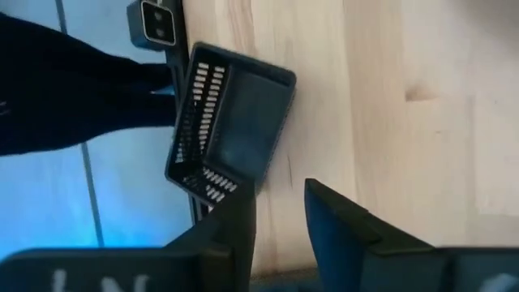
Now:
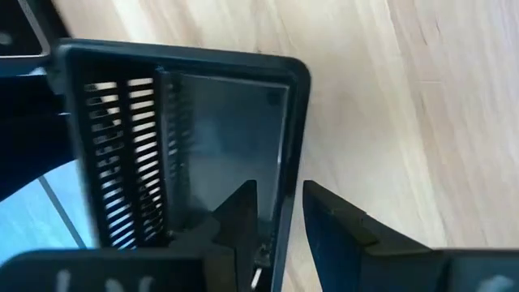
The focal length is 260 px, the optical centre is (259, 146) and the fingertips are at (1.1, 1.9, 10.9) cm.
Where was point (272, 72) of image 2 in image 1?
[283, 78]
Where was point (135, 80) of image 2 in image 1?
[217, 67]
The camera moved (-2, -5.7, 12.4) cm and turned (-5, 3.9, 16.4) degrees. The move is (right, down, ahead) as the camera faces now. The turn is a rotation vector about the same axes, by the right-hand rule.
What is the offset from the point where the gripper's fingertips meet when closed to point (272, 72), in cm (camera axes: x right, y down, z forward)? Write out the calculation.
Same point in image 1: (283, 78)
Lens distortion: small
With the camera's turn undone = (283, 78) rotated by (5, -3.9, -16.4) degrees = (242, 52)
Parallax in x = 242 - 272 = -30 px
Pixels from centre = 242 - 259 = -17 px
Depth = (focal length * move right - pixels from centre * move ahead) / parallax = (260 * (-2) - (-17) * 12.4) / (-30) = (-520 - (-210.8)) / (-30) = -309.2 / (-30) = 10.3 cm
Right of the camera = (x - centre x) * depth / focal length = (272 - 259) * 10.3 / 260 = 0.5 cm
Down from the camera = (y - centre y) * depth / focal length = (72 - 146) * 10.3 / 260 = -2.9 cm
From the fingertips = (right, down, depth) - fingertips = (0.5, -2.9, 10.3) - (1.1, 1.9, 10.9) = (-0.6, -4.8, -0.6) cm
Between the fingers? no
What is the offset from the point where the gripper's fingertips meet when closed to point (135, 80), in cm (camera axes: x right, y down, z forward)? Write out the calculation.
Same point in image 1: (217, 67)
Lens distortion: small
With the camera's turn undone = (217, 67) rotated by (5, -3.9, -16.4) degrees = (172, 59)
Parallax in x = 172 - 135 = 37 px
Pixels from centre = 172 - 259 = -87 px
Depth = (focal length * move right - pixels from centre * move ahead) / parallax = (260 * (-2) - (-87) * 12.4) / 37 = (-520 - (-1078.8)) / 37 = 558.8 / 37 = 15.1 cm
Right of the camera = (x - centre x) * depth / focal length = (135 - 259) * 15.1 / 260 = -7.2 cm
Down from the camera = (y - centre y) * depth / focal length = (80 - 146) * 15.1 / 260 = -3.8 cm
From the fingertips = (right, down, depth) - fingertips = (-7.2, -3.8, 15.1) - (1.1, 1.9, 10.9) = (-8.3, -5.7, 4.2) cm
Between the fingers? no
